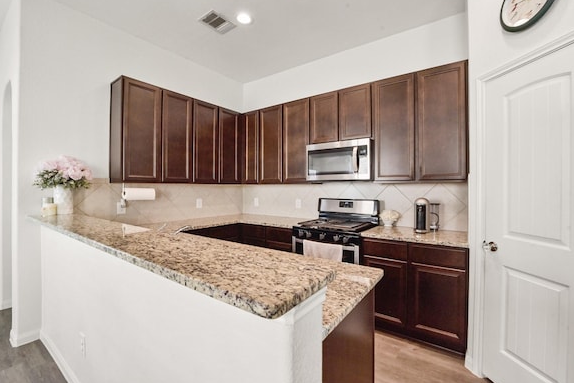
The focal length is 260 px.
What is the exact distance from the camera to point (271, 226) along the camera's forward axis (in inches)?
122

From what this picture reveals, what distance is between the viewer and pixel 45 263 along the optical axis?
2185 millimetres

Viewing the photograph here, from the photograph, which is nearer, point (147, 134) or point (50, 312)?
point (50, 312)

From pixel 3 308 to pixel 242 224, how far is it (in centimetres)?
255

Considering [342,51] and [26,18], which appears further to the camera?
[342,51]

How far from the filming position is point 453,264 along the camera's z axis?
197 cm

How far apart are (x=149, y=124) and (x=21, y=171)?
3.40 ft

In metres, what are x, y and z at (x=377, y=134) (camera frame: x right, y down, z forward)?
(0.91, -0.57, 2.60)

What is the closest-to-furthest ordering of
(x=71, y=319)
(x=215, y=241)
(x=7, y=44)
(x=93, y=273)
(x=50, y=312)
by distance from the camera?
1. (x=215, y=241)
2. (x=93, y=273)
3. (x=71, y=319)
4. (x=50, y=312)
5. (x=7, y=44)

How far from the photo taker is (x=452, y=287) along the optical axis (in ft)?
6.49

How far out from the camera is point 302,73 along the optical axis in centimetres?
350

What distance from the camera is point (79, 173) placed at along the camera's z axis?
2.27m

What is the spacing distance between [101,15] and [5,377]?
3.00 meters

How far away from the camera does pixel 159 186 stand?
3.24m

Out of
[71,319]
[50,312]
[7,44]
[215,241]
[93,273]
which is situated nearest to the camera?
[215,241]

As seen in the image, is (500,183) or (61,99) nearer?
(500,183)

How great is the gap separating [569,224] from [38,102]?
3777mm

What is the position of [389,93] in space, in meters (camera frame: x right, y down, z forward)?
(1.00, -0.96, 2.51)

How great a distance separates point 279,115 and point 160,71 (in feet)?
4.83

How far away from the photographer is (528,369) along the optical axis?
4.99ft

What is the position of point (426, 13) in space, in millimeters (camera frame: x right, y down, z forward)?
(1312, -1672, 2382)

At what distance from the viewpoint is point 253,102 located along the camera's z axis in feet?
13.2

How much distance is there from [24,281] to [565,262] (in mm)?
3710
